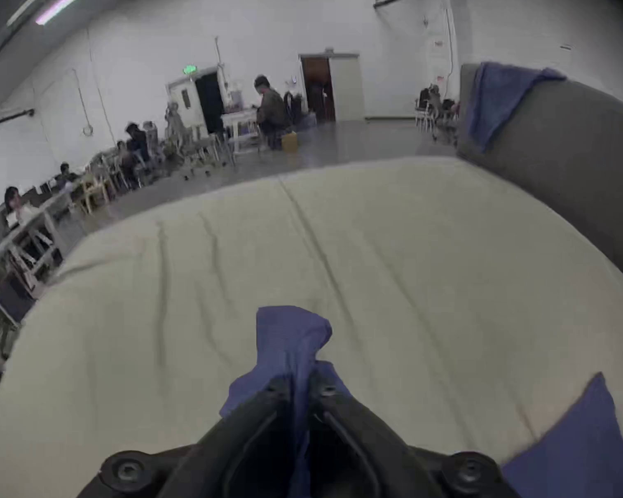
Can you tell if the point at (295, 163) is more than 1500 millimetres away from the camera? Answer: Yep
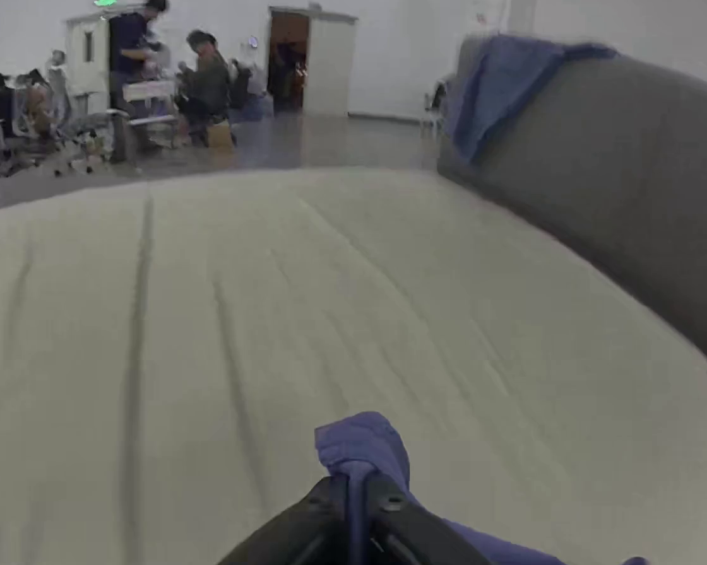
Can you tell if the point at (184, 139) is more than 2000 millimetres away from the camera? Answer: Yep
